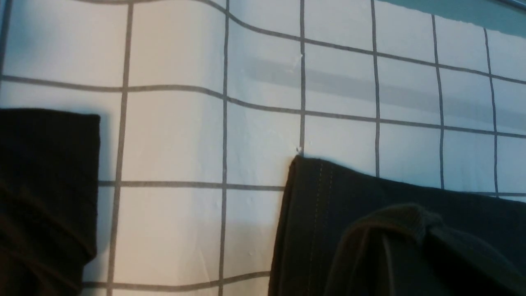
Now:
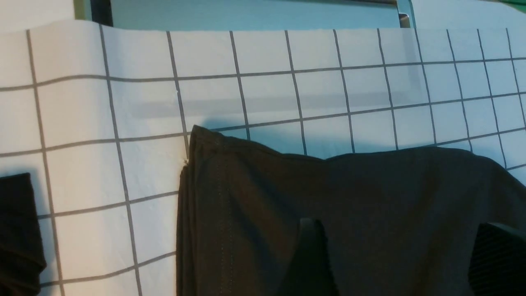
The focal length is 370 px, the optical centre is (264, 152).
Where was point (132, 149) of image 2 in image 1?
[239, 117]
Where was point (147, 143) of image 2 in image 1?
[256, 113]
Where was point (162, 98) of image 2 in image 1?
[283, 60]
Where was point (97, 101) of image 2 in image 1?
[205, 43]
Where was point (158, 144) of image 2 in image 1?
[269, 117]
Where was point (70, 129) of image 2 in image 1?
[165, 70]
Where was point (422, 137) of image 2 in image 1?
out of view
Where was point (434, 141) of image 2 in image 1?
out of view
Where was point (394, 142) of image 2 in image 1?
out of view
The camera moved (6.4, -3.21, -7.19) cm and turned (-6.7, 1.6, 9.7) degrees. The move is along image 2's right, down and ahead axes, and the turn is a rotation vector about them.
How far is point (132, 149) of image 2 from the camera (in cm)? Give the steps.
In image 1: (239, 117)
Lens distortion: small
With the camera's turn undone = (239, 117) rotated by (6.7, -1.6, -9.7) degrees = (219, 78)
Parallax in x = 219 - 132 = 87 px
Pixels from centre = 219 - 264 = -45 px
Depth = (focal length * move right - pixels from centre * move ahead) / parallax = (370 * 6.4 - (-45) * (-7.19)) / 87 = (2368 - 323.55) / 87 = 2044.45 / 87 = 23.5 cm
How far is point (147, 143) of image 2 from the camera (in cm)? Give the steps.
In image 1: (256, 113)
Lens distortion: small
With the camera's turn undone = (256, 113) rotated by (6.7, -1.6, -9.7) degrees = (235, 71)
Parallax in x = 235 - 147 = 88 px
Pixels from centre = 235 - 264 = -29 px
Depth = (focal length * move right - pixels from centre * move ahead) / parallax = (370 * 6.4 - (-29) * (-7.19)) / 88 = (2368 - 208.51) / 88 = 2159.49 / 88 = 24.5 cm
